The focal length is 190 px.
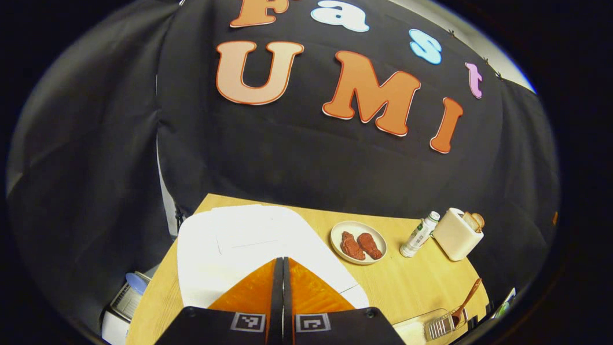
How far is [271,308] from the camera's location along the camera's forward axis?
0.069m

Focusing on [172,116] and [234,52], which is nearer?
[234,52]

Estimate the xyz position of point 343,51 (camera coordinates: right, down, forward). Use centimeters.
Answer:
(14.2, -47.3, 49.5)

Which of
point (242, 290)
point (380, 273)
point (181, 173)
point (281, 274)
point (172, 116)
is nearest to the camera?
point (242, 290)

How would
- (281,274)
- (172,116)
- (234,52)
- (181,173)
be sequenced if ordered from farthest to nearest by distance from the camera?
(181,173) > (172,116) > (234,52) > (281,274)

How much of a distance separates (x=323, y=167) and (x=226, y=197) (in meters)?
0.378

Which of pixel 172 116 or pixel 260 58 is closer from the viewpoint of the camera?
pixel 260 58

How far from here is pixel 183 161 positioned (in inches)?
26.65

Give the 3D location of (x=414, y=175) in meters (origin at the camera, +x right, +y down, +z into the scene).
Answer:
(0.479, 0.003, 0.716)

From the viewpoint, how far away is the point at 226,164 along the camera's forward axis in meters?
0.678

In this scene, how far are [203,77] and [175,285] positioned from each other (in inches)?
30.45

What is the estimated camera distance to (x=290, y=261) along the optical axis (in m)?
0.134

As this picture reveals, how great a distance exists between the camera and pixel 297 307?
0.072 m

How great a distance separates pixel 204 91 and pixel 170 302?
0.769 metres

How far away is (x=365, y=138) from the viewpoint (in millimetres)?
641

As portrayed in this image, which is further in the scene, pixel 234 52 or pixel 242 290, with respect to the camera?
pixel 234 52

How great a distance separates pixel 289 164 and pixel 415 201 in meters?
0.633

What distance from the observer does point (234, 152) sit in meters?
0.651

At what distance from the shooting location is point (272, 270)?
0.384ft

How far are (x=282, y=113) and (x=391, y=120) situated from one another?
1.286ft

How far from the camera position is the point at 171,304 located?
0.672 feet

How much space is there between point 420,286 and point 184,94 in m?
1.125

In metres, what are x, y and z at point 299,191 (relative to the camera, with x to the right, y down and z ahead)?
(-0.027, 0.083, 0.720)
